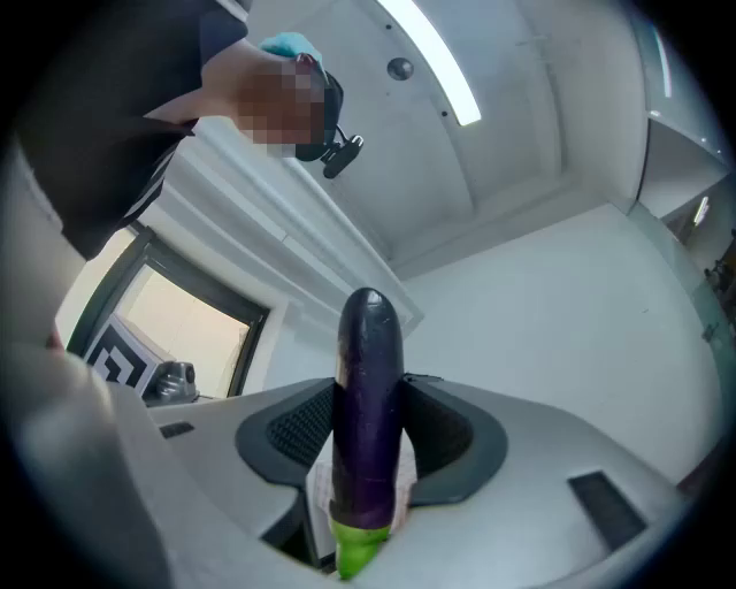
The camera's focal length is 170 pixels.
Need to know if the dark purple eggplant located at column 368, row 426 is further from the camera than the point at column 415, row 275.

nope

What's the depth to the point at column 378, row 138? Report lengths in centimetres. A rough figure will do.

155 centimetres

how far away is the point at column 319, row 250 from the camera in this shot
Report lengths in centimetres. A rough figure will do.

102 centimetres

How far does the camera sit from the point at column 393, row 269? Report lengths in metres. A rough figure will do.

2.47 metres

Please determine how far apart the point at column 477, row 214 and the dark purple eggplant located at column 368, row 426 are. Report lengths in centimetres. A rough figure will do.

272 centimetres

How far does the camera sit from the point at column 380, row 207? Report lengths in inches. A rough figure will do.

88 inches

